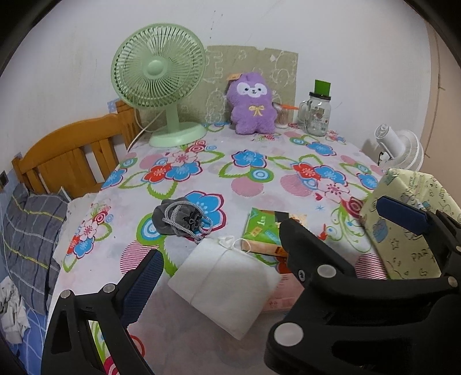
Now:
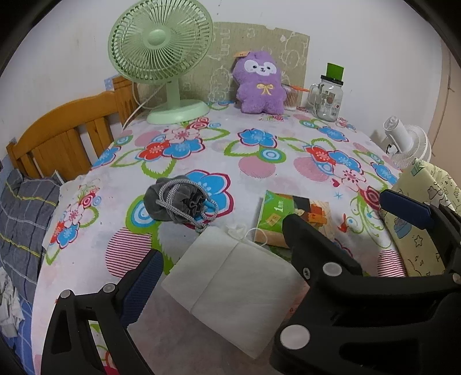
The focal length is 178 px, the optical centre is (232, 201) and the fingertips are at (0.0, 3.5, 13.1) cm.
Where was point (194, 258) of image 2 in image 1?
[192, 262]
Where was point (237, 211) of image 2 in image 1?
[229, 226]
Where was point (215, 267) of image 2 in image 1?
[209, 268]
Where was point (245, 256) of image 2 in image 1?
[232, 260]
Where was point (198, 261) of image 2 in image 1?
[196, 264]
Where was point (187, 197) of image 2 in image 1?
[187, 216]
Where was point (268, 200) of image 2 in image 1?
[253, 216]
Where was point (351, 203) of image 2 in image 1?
[332, 214]
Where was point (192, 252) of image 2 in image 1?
[191, 258]
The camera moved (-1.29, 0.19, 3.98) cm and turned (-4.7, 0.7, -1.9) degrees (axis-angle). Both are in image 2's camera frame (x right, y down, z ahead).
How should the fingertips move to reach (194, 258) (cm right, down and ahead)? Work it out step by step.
Same point in image 1: (192, 262)
Lens distortion: too large to triangulate
Depth ≈ 12.3 cm
Right of the camera ≈ -2.8 cm
Down from the camera ≈ 4.1 cm
From the fingertips = (right, down, depth) − fingertips = (-2.8, 4.1, 12.3) − (0.0, 3.5, 13.1) = (-2.8, 0.6, -0.8) cm
If I closed now, would that point be between the fingertips? maybe
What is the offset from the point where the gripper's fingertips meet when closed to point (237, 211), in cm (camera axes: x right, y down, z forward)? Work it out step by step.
Same point in image 1: (229, 226)
Lens distortion: small
With the camera's turn undone = (229, 226) rotated by (4.7, -0.7, 1.9) degrees = (226, 211)
Shift in x = 226 − 237 = -11 px
Pixels from centre = 226 − 232 = -6 px
Depth = (focal length × move right − pixels from centre × move ahead) / shift = (178 × (-1.29) − (-6) × 3.98) / (-11) = (-229.62 − (-23.88)) / (-11) = -205.74 / (-11) = 18.7 cm
Right of the camera = (x − centre x) × depth / focal length = (237 − 232) × 18.7 / 178 = 0.5 cm
Down from the camera = (y − centre y) × depth / focal length = (211 − 201) × 18.7 / 178 = 1.1 cm
From the fingertips = (right, down, depth) − fingertips = (0.5, 1.1, 18.7) − (0.0, 3.5, 13.1) = (0.5, -2.4, 5.6) cm
If I closed now, would that point be between the fingertips? no
